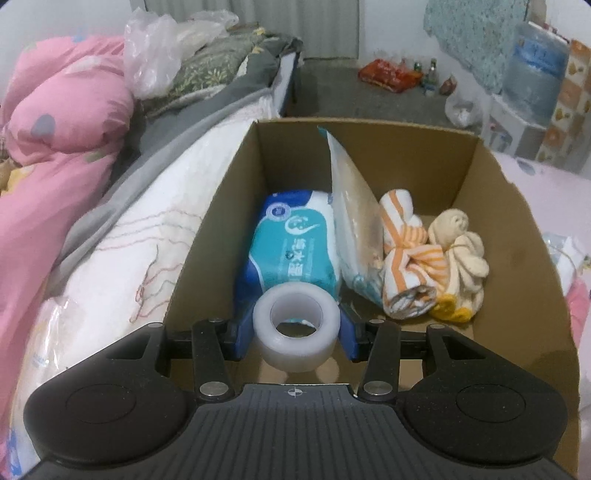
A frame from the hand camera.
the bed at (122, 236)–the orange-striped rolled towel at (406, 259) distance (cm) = 24
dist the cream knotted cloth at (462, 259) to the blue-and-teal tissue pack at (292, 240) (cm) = 14
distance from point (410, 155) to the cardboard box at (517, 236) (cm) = 12
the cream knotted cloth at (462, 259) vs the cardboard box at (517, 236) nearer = cardboard box
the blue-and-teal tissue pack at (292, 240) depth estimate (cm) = 21
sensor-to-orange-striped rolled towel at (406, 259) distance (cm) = 21
